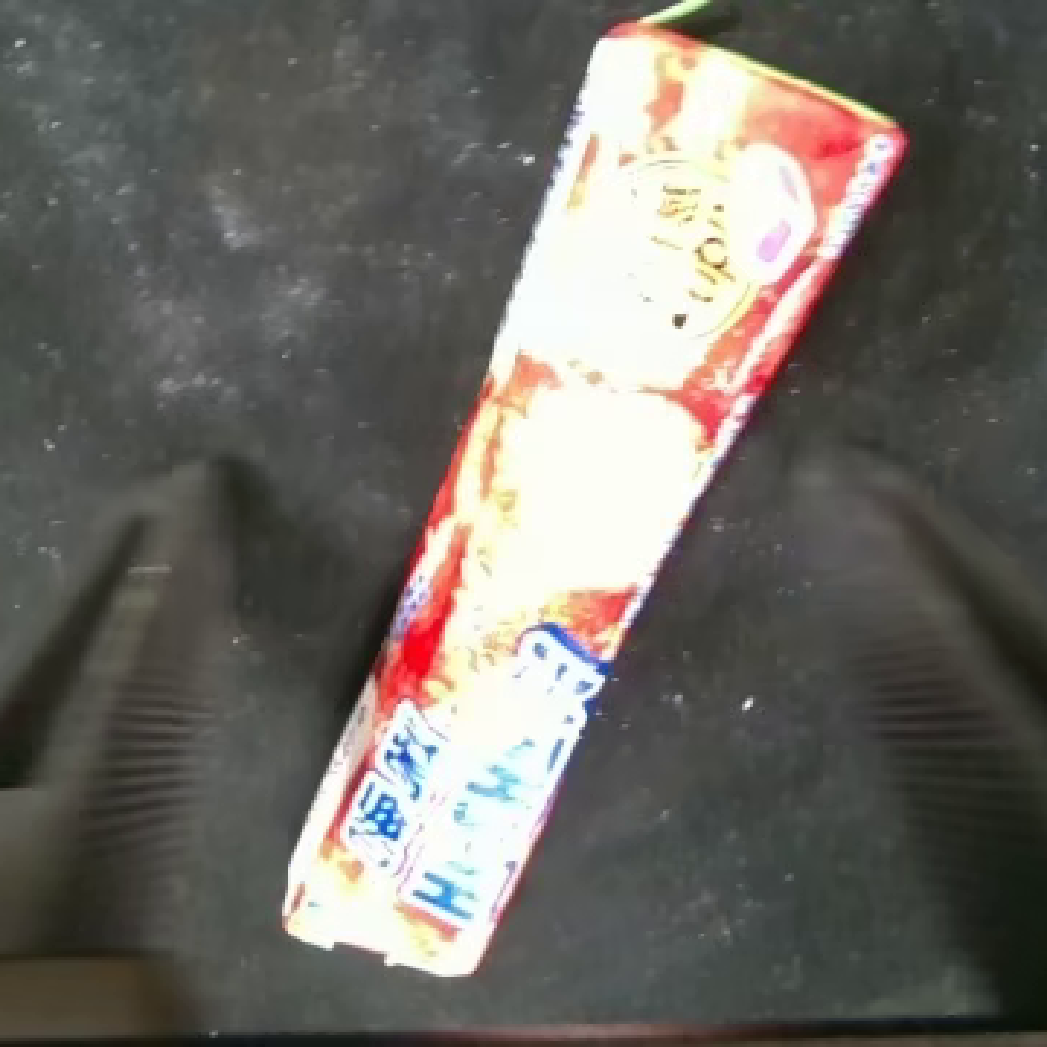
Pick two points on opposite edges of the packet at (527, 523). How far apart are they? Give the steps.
True size ≈ 12.2 cm
Opposite edges: (308, 942), (767, 67)
Size in pixels = √((767 − 308)² + (942 − 67)²) = 988 px
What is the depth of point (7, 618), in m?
0.131
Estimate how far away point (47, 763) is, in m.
0.081
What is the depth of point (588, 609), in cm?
10.7
